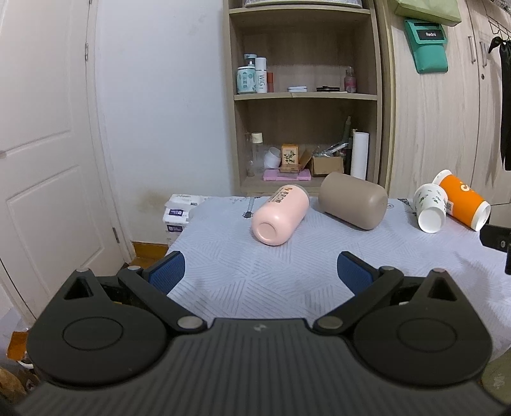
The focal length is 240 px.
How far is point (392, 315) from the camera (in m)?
0.057
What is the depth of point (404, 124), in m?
0.602
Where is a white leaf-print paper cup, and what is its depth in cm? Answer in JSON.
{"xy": [430, 206], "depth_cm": 32.1}
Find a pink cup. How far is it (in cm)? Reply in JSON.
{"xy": [279, 216], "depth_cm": 32.0}
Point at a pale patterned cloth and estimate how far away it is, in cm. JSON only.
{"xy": [255, 272], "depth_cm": 28.7}
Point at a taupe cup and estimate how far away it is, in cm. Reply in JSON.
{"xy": [353, 200], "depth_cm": 35.7}
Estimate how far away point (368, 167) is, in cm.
79.0
